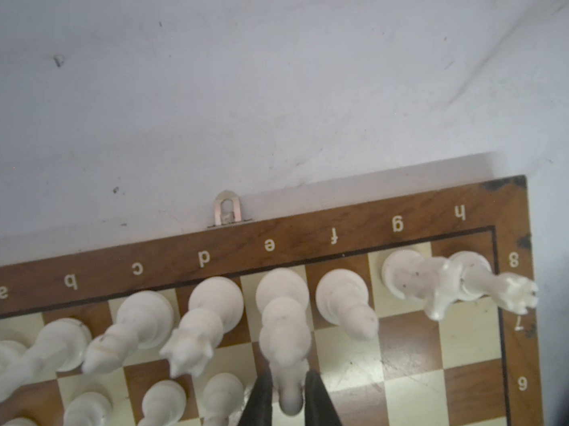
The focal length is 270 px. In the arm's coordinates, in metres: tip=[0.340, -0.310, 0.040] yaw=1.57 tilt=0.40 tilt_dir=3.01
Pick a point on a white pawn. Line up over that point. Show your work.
White pawn: at (290, 400)
Spot straight below the gripper: (287, 390)
Gap right in the image ~ 0.000 m
Gap up in the image ~ 0.002 m
Image right, in the arm's axes = (cos(yaw), sin(yaw)) = (cos(1.57), sin(1.57)) = (0.001, 1.000)
Image up, in the arm's axes = (-sin(yaw), cos(yaw)) = (-1.000, 0.001)
Move = gap right * image right + gap up * image up = 0.000 * (0.001, 1.000) + 0.002 * (-1.000, 0.001) = (-0.002, 0.000) m
Goal = tip + move = (0.340, -0.310) + (-0.002, 0.000) = (0.338, -0.310) m
Distance to move = sqrt((-0.002)**2 + 0.000**2) = 0.002 m
Lined up already (within 0.02 m)? 0.002 < 0.02, so yes
